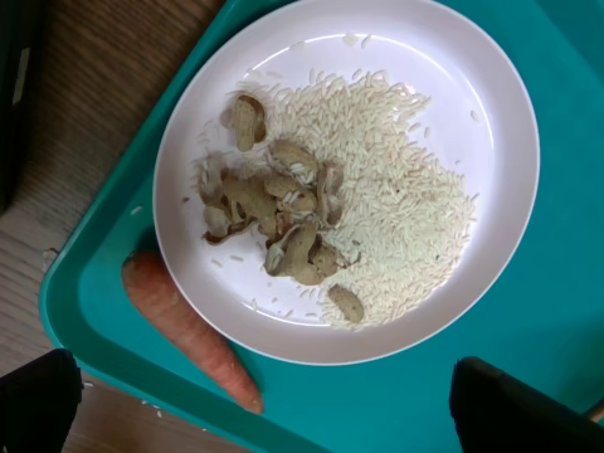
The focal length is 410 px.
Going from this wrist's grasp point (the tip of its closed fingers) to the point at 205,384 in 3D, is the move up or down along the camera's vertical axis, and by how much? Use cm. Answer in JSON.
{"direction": "down", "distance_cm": 6.4}

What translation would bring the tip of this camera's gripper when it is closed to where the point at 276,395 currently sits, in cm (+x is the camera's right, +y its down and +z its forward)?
(-0.8, 7.6, 16.8)

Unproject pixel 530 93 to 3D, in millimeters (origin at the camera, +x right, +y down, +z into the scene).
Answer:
(115, -67, 215)

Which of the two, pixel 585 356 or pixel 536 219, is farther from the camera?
pixel 585 356

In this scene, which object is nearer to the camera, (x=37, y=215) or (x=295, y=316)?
(x=37, y=215)

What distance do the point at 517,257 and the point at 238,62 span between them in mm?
195

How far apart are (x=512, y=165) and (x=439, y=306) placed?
85 mm

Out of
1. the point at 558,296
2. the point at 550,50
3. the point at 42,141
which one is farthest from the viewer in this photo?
the point at 558,296

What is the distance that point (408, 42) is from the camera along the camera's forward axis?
18.8 centimetres

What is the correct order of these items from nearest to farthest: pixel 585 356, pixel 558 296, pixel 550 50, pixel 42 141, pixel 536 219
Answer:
pixel 42 141 < pixel 550 50 < pixel 536 219 < pixel 558 296 < pixel 585 356

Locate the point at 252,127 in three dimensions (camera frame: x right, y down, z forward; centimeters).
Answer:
(-2.3, -4.5, 18.4)

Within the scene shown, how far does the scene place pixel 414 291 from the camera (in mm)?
241

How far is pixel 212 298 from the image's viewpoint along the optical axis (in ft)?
0.69

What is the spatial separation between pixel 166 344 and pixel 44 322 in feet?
0.22

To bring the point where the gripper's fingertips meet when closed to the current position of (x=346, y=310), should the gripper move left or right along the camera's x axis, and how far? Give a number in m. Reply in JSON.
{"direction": "right", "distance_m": 0.034}

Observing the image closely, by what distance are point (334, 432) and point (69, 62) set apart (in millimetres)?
274

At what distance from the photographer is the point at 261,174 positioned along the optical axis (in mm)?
194

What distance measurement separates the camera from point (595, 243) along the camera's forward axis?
259mm

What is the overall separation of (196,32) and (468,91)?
13.0cm

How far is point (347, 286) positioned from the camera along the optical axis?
23.2 centimetres

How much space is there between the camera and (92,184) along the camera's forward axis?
195 mm

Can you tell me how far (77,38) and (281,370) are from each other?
21.1cm

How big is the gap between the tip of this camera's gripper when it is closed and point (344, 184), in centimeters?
11.8

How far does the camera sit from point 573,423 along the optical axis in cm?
6.7

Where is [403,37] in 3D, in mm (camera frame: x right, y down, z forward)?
(45, -84, 186)

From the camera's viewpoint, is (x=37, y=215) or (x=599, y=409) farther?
(x=599, y=409)

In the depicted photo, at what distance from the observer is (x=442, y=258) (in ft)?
0.77
